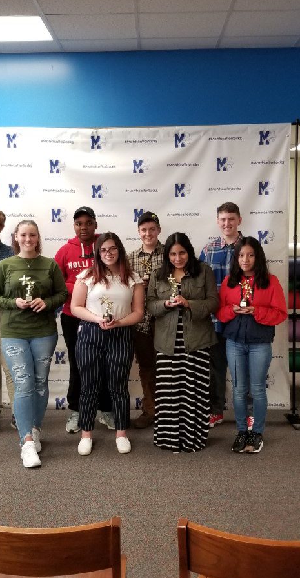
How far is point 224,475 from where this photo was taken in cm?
329

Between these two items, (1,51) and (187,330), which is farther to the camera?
(1,51)

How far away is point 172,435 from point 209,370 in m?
0.54

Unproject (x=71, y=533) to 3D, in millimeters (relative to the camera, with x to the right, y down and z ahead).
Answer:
(-198, 614, 1272)

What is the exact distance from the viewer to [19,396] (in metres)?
3.54

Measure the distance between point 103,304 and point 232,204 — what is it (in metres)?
1.28

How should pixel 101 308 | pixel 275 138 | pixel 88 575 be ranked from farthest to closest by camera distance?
pixel 275 138 → pixel 101 308 → pixel 88 575

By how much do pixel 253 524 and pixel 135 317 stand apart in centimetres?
152

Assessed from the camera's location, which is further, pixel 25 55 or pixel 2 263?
pixel 25 55

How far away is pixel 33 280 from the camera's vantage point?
11.6 ft

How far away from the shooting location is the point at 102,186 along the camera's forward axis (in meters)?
4.32

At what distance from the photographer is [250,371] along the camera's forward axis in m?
3.67

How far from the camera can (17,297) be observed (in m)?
3.53

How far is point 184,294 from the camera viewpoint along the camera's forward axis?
3630mm

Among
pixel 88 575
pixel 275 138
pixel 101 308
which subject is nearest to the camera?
pixel 88 575

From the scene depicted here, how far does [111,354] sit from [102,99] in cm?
230

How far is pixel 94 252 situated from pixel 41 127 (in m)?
1.40

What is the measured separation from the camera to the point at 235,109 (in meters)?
4.50

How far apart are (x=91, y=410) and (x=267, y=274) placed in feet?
5.21

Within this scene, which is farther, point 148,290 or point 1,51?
point 1,51

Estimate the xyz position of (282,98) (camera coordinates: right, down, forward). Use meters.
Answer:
(1.14, -1.63, 4.48)

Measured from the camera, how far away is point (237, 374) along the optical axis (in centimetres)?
369

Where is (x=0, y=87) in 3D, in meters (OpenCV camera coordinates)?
(-1.31, -1.76, 4.50)
